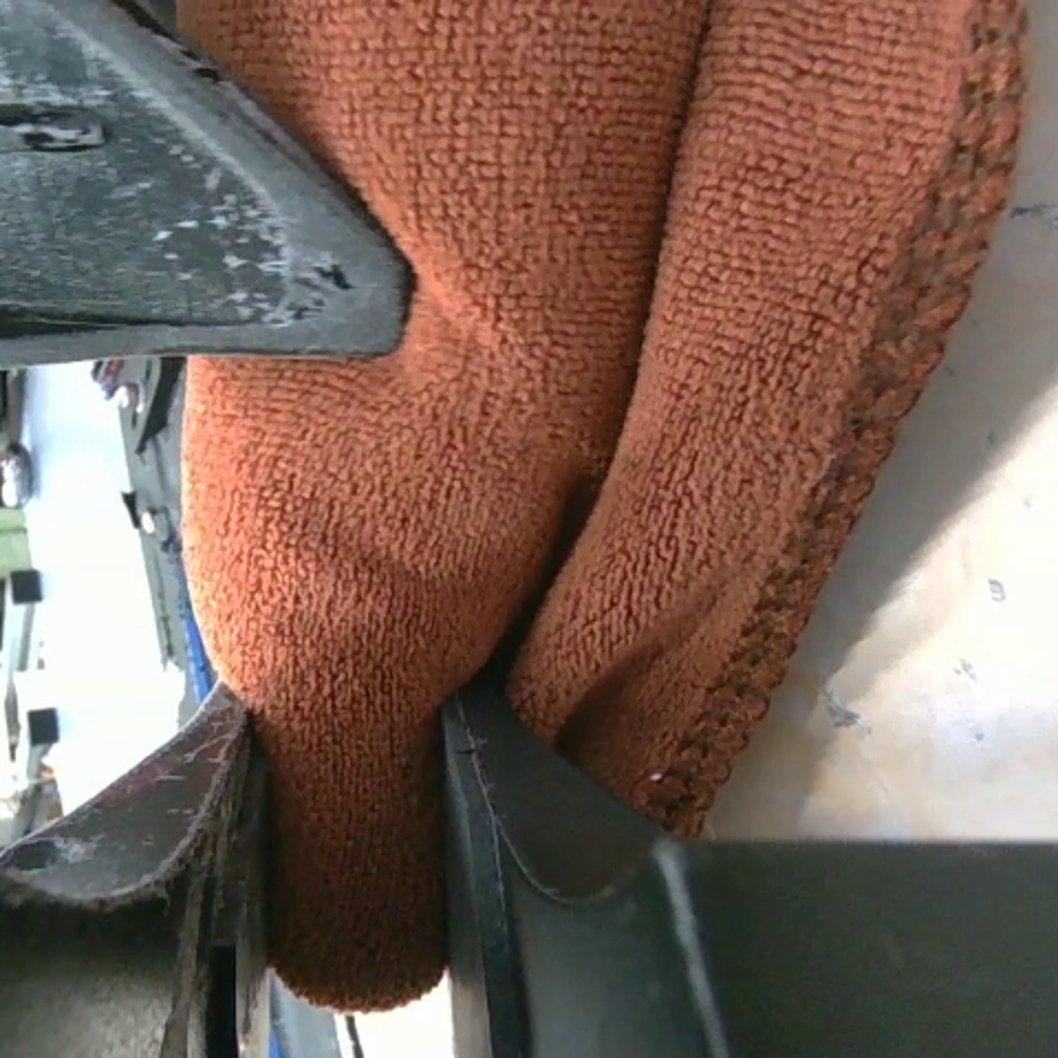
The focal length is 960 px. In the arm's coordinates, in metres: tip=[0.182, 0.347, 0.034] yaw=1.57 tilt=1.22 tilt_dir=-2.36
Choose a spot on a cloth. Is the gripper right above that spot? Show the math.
Cloth: at (682, 186)
Going straight down, the gripper lands at: (507, 648)
Gap right in the image: about 0.060 m
Gap up in the image: about 0.061 m
Image right, in the arm's axes = (cos(yaw), sin(yaw)) = (cos(1.57), sin(1.57)) = (0.001, 1.000)
Image up, in the arm's axes = (-sin(yaw), cos(yaw)) = (-1.000, 0.001)
Move = gap right * image right + gap up * image up = 0.060 * (0.001, 1.000) + 0.061 * (-1.000, 0.001) = (-0.061, 0.060) m
Target = tip + move = (0.182, 0.347) + (-0.061, 0.060) = (0.121, 0.407) m
Length of the move = sqrt((-0.061)^2 + 0.060^2) = 0.086 m
Lined up (within 0.02 m)? 0.086 >= 0.02, so no
